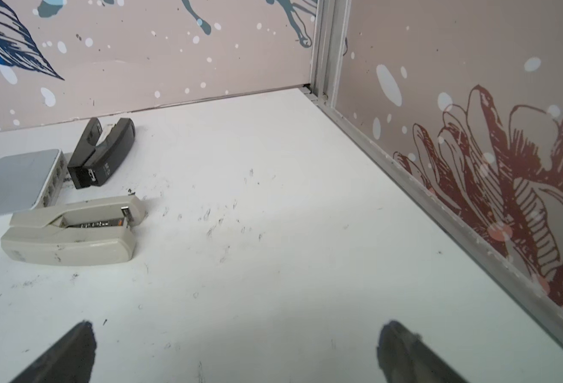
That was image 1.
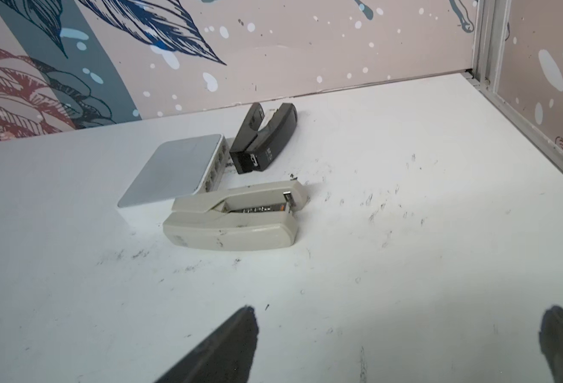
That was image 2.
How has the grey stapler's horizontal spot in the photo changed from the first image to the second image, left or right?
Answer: Right.
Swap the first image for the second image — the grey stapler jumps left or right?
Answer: Right.
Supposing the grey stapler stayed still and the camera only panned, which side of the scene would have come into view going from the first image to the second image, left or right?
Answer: Left.
